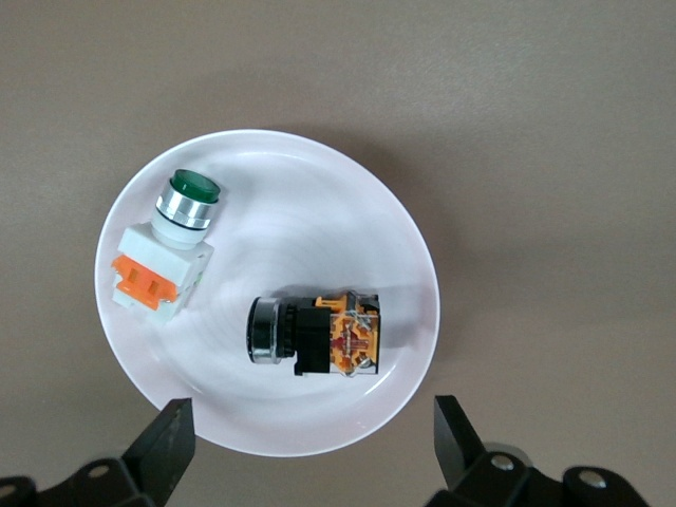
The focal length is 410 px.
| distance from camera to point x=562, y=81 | 18.7 centimetres |
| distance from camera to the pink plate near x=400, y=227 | 20.5 centimetres |
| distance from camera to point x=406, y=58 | 19.2 centimetres |
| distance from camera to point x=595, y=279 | 21.1 centimetres |
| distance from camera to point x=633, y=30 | 17.9 centimetres |
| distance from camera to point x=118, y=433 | 27.2 centimetres |
